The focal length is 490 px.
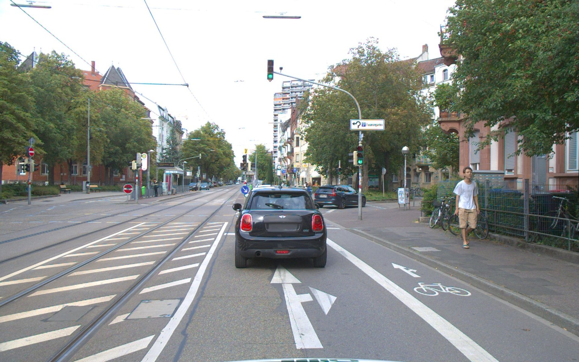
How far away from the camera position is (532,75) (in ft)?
26.2

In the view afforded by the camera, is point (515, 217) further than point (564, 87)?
Yes

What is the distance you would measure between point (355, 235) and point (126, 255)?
23.5ft

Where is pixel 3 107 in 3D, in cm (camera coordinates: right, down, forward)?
(-2344, -539, 3929)

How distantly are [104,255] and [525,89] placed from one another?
29.1ft

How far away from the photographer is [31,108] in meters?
41.0

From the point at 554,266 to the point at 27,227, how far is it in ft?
52.9

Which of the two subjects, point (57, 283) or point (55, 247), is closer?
point (57, 283)

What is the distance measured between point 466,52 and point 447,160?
74.4ft

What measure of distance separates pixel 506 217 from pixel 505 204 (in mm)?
477

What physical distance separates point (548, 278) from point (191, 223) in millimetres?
13868

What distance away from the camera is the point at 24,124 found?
42156mm

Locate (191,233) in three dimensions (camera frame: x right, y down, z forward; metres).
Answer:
(-3.20, 1.65, 15.17)

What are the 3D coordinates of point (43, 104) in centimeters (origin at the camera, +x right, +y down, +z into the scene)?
(-2604, -727, 5051)

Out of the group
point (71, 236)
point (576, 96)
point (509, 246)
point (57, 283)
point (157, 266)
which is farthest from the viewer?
point (71, 236)

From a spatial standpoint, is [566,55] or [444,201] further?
[444,201]

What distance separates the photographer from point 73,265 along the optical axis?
9236 millimetres

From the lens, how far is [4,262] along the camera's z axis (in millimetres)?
9490

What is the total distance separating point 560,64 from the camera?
7453 mm

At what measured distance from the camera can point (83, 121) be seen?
57.8m

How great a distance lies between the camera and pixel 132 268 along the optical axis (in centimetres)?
894

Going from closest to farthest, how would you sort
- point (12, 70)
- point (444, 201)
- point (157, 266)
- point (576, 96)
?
point (576, 96) → point (157, 266) → point (444, 201) → point (12, 70)

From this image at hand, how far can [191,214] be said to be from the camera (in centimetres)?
2445
